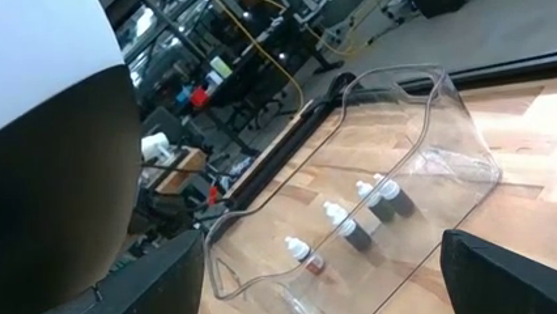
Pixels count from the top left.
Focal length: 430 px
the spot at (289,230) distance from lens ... 23 inches.
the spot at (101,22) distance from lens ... 5 inches.
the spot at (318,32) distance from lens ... 185 inches.
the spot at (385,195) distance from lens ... 16 inches.
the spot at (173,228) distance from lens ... 28 inches.
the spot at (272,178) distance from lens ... 31 inches.
